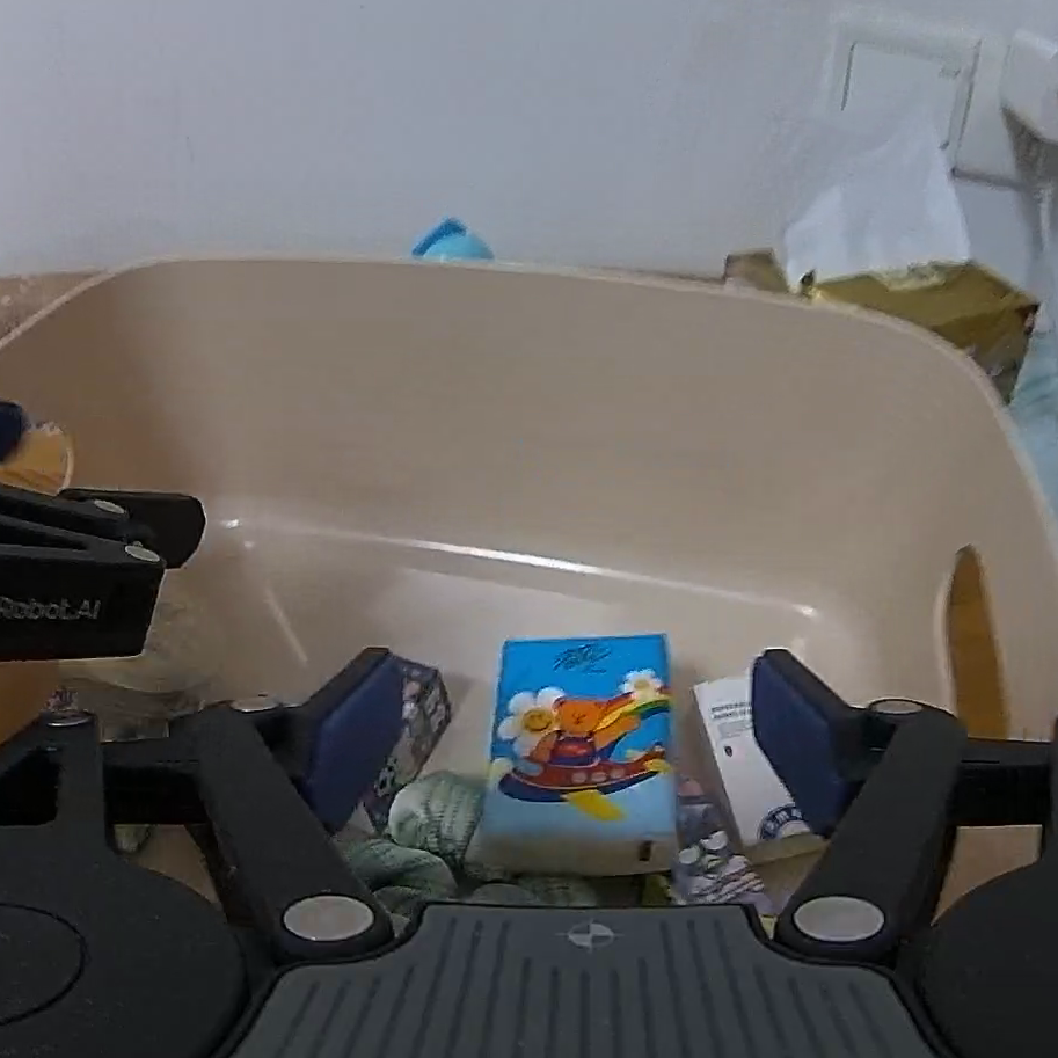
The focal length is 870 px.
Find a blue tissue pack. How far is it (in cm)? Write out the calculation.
Pixel: (581, 779)
Opposite edges: (490, 754), (668, 754)
Span in the image = 668 - 490 = 178 px
Physical span ≈ 4.6 cm
Distance = focal length * physical span / span in the image = 870 * 4.6 / 178 = 22.5 cm
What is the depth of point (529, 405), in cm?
29.6
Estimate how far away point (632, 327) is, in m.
0.27
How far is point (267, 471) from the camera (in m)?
0.33
